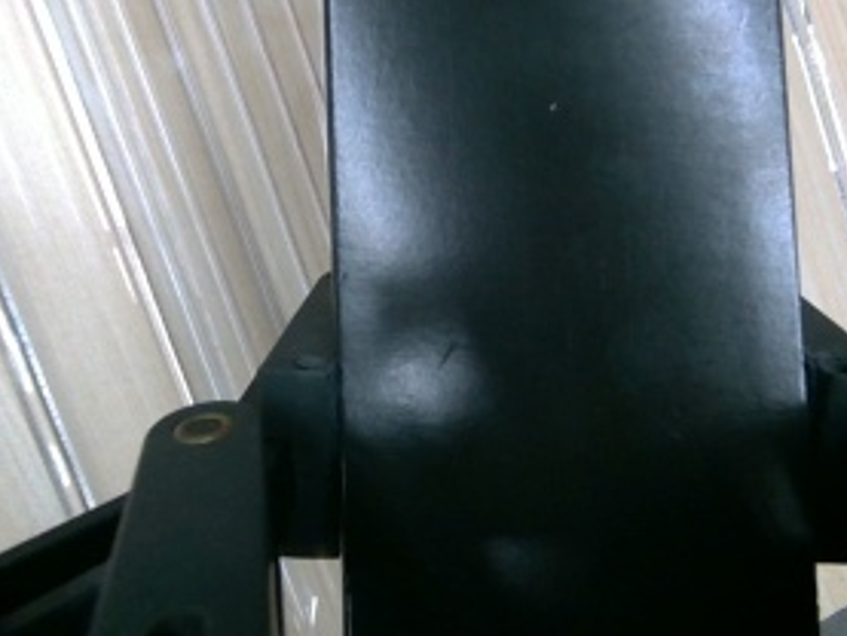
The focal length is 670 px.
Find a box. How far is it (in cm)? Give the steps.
Location: (558, 255)
Edges: (339, 277), (797, 261)
Size in pixels = sqrt((797 - 339)^2 + (277 - 261)^2) = 458 px
True size: about 5.0 cm
Depth = focal length * true size / size in pixels = 670 * 5.0 / 458 = 7.3 cm
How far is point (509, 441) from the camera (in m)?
0.07
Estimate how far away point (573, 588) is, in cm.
7.1
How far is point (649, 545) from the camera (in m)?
0.07
